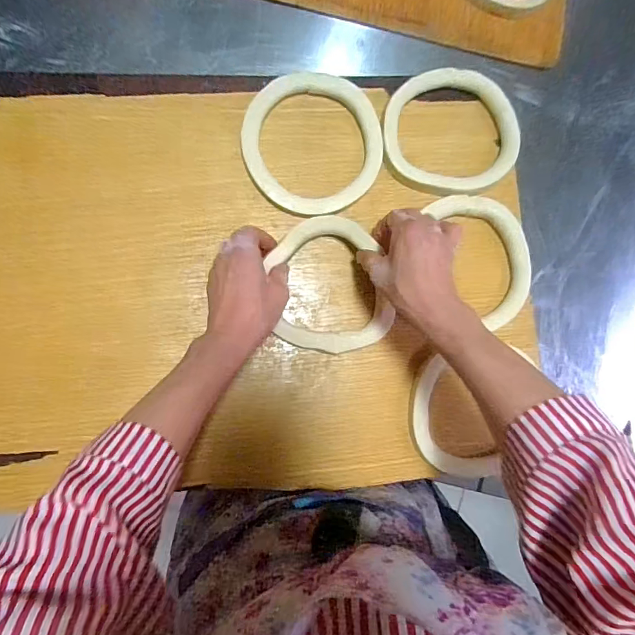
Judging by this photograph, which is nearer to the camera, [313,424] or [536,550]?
[536,550]

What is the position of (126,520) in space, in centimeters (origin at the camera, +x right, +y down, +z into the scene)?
(-12.1, 12.9, 28.3)

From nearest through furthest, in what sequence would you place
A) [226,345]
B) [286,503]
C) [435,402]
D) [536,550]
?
[536,550]
[226,345]
[286,503]
[435,402]

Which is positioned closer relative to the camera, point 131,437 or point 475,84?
point 131,437

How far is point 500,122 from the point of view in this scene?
1.760 feet

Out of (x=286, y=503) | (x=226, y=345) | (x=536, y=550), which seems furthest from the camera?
(x=286, y=503)

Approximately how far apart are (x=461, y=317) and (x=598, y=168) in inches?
14.07

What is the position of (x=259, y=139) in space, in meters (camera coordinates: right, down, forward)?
(-0.064, -0.198, 0.498)

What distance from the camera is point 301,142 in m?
0.509

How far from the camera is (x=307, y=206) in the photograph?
500 mm

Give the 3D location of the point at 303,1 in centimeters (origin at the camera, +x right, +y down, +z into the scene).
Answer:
(-1.6, -37.1, 52.4)

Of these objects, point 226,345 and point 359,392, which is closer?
point 226,345

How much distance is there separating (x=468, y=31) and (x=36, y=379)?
64.3 cm

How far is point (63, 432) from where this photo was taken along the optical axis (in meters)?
0.443

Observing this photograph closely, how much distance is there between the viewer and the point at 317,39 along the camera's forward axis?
0.531 m

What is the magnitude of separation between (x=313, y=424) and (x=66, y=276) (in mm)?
300

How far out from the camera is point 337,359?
1.609 feet

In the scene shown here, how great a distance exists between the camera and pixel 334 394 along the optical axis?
0.489 meters

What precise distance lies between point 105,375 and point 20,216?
0.598 ft

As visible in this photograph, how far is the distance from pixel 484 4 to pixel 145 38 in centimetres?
41.4

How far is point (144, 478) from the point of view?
0.296m

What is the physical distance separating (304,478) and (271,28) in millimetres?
514

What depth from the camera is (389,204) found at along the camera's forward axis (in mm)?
511
